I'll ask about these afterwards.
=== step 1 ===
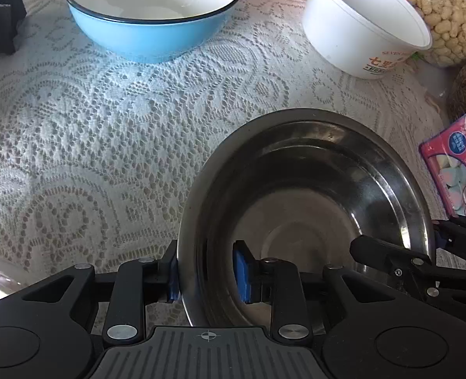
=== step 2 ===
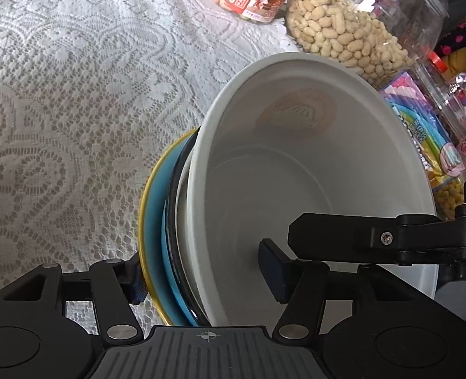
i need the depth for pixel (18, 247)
Judging by eye, pixel (18, 247) is 137 mm from the camera.
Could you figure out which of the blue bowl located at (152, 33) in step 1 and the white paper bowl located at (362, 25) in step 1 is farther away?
Of the blue bowl located at (152, 33) in step 1 and the white paper bowl located at (362, 25) in step 1, the more remote from the camera is the white paper bowl.
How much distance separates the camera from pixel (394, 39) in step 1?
The z-distance from the camera to pixel (394, 39) in step 1 is 198 mm.
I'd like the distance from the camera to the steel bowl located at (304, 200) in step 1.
The photo places the steel bowl located at (304, 200) in step 1 at a depth of 191 mm.
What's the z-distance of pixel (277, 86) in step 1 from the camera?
From where the picture was taken, pixel (277, 86) in step 1 is about 244 mm away.
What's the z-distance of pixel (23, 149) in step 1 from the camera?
Pixel (23, 149) in step 1 appears at a camera distance of 173 mm.
